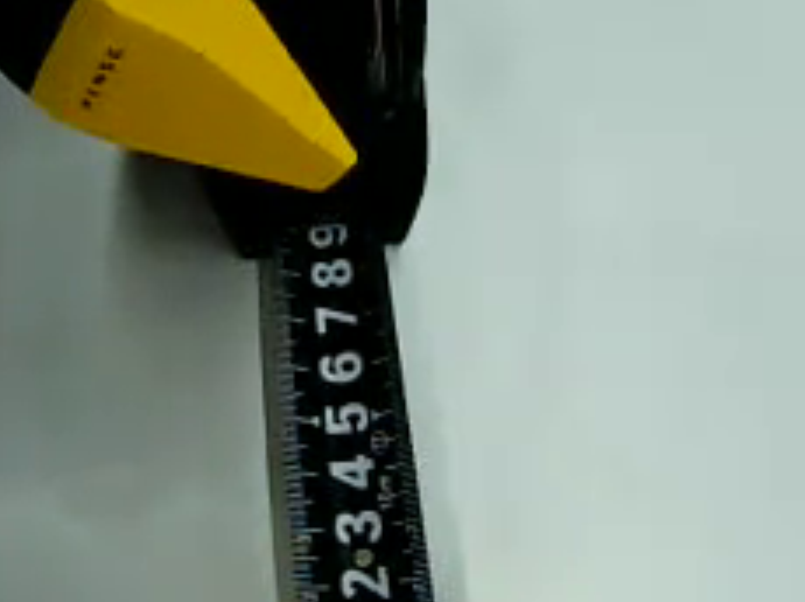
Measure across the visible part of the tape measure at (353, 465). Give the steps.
Real size ~ 2.3 cm
Edge pixels: (274, 475), (410, 459)
Size in pixels = sqrt((410 - 274)**2 + (475 - 459)**2) = 137 px
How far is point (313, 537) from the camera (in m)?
0.113
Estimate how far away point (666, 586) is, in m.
0.131
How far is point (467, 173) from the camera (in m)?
0.176
